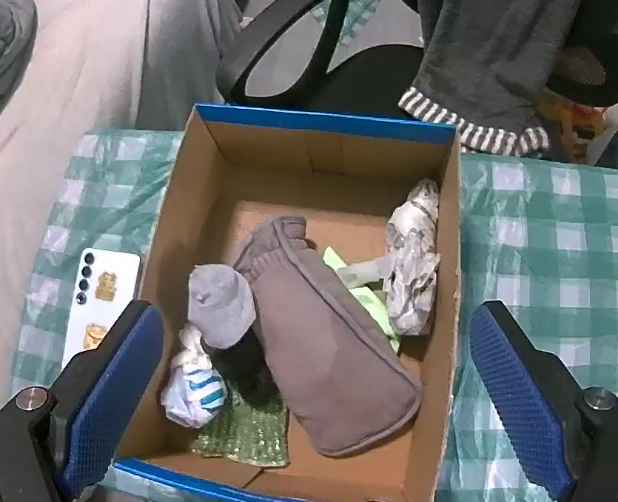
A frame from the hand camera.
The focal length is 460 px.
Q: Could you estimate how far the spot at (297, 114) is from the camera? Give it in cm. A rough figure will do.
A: Around 35 cm.
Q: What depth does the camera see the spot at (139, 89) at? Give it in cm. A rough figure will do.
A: Around 91 cm.
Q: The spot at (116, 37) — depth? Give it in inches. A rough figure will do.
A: Around 34 in.
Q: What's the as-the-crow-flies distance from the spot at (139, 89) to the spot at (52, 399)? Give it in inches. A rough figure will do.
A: Around 38 in.
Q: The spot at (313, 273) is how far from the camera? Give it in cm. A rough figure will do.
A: Around 38 cm.
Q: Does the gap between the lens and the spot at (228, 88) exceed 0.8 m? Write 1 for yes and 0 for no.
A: 0
